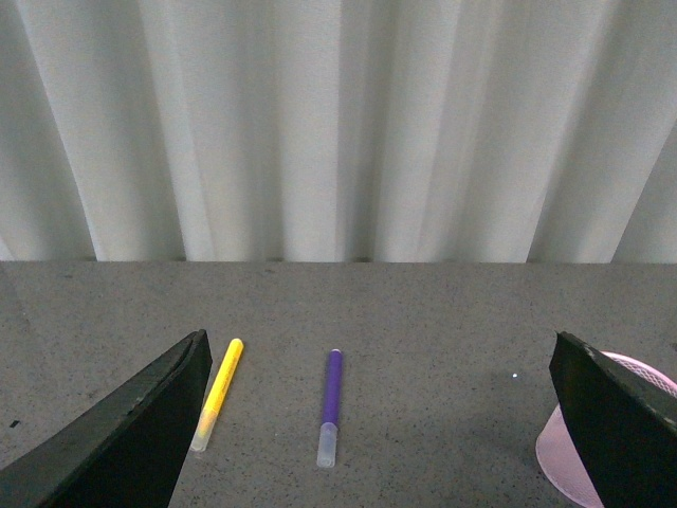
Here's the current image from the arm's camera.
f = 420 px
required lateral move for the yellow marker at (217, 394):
Left.
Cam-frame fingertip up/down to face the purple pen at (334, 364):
Down.
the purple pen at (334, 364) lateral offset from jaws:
Left: 1.2 cm.
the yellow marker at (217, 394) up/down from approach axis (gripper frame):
Down: 24.8 cm.
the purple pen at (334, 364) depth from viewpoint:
45.2 cm.
